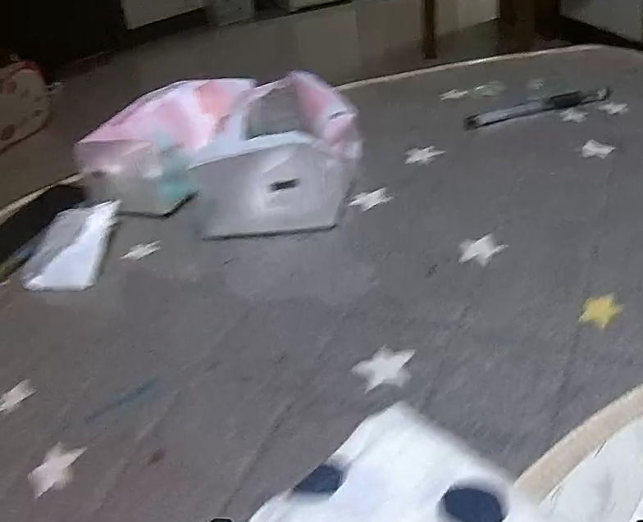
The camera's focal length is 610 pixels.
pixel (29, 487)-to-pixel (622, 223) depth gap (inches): 3.2
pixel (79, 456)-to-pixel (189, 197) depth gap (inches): 7.0
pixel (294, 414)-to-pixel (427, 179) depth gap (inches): 5.7
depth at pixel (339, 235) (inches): 13.9
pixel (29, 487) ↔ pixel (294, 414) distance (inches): 5.0
